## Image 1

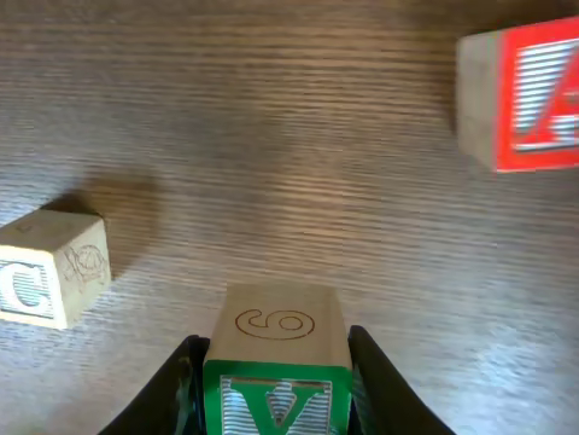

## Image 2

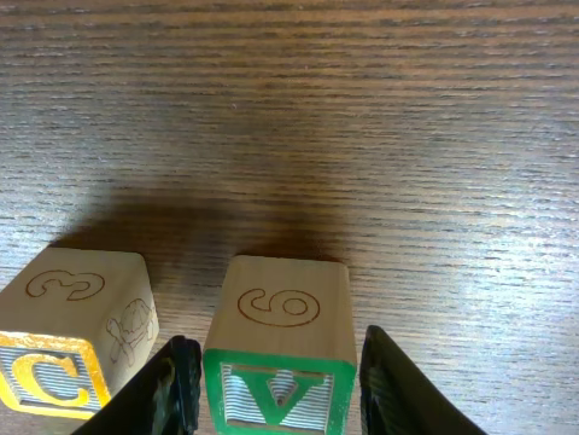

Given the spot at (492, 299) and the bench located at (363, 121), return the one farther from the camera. The spot at (492, 299)
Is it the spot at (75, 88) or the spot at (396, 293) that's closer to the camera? The spot at (75, 88)
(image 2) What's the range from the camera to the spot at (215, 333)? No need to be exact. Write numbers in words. Seventy-nine millimetres
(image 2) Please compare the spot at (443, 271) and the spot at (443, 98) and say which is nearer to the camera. The spot at (443, 98)
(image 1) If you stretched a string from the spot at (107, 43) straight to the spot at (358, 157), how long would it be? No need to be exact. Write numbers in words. Eighty-seven millimetres
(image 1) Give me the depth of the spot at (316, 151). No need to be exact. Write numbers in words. One hundred twenty-five millimetres
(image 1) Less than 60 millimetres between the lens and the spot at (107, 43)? No
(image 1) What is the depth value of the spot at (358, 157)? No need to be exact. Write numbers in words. One hundred twenty-four millimetres
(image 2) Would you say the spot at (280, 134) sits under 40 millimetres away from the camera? No
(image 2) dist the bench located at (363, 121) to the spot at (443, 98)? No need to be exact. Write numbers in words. Sixteen millimetres
